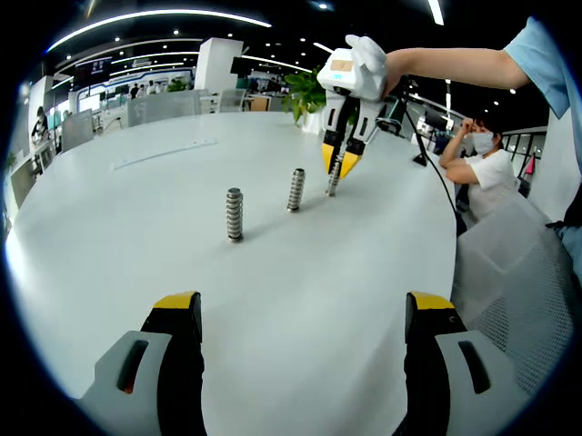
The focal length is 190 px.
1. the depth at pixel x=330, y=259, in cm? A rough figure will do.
The camera is 19 cm from pixel x=330, y=259.
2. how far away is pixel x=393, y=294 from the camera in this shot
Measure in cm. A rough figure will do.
The depth is 16 cm.
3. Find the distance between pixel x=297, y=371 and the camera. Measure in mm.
Around 98 mm.
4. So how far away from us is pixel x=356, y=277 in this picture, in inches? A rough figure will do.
Roughly 7 in from the viewpoint.
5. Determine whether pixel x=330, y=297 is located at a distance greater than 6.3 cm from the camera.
Yes.
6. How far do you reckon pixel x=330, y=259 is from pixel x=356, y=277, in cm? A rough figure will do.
About 3 cm.
